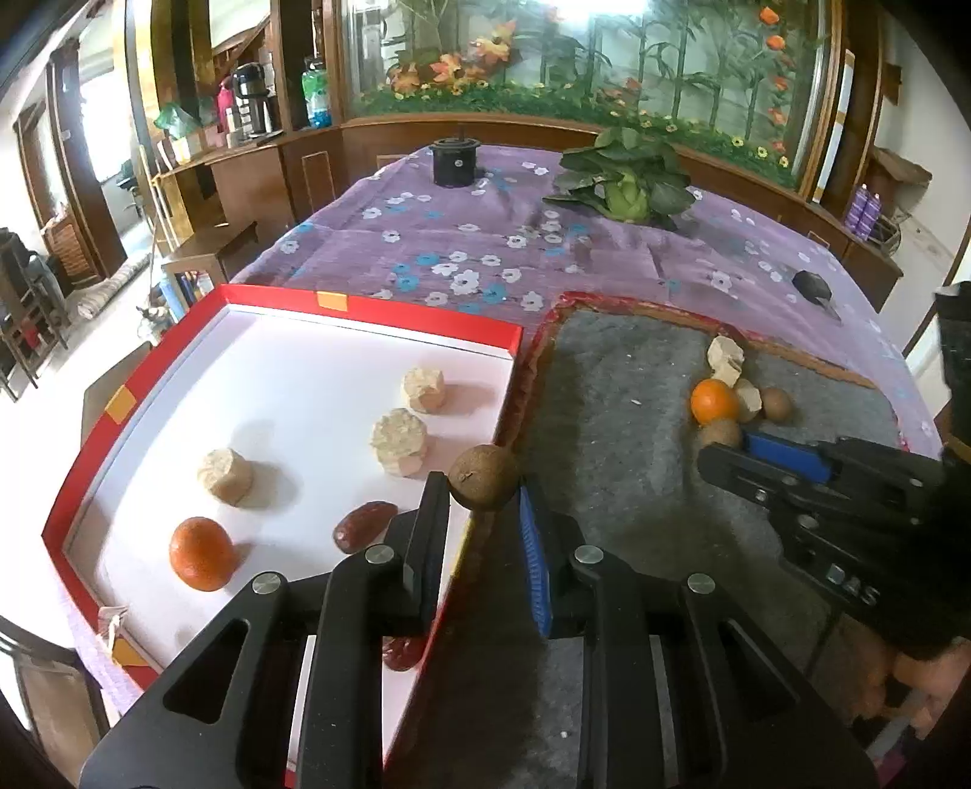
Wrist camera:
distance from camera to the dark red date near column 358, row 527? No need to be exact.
Approx. 15 centimetres

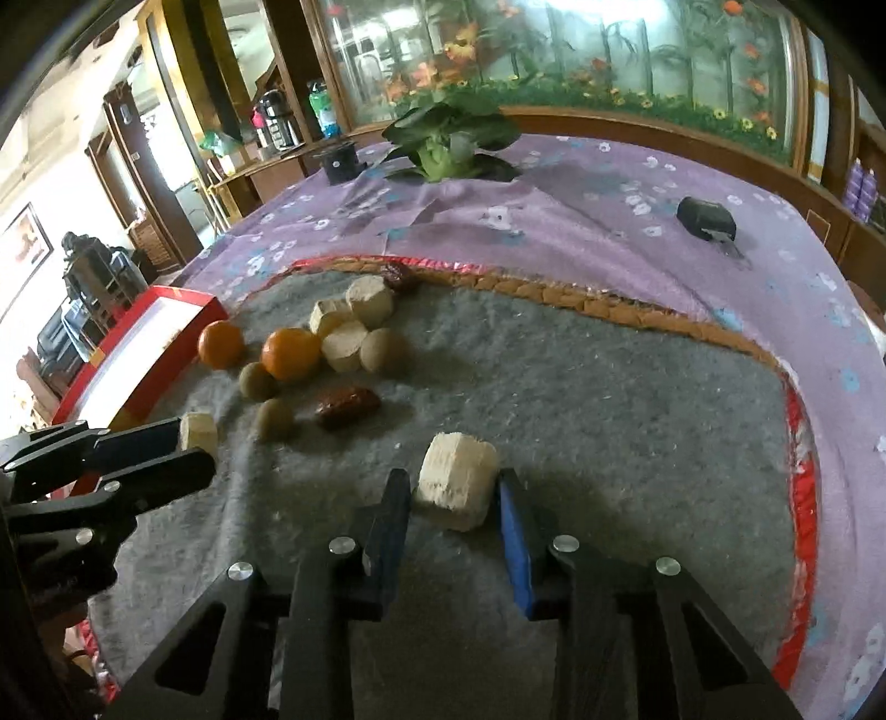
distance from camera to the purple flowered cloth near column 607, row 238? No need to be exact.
Approx. 20 centimetres

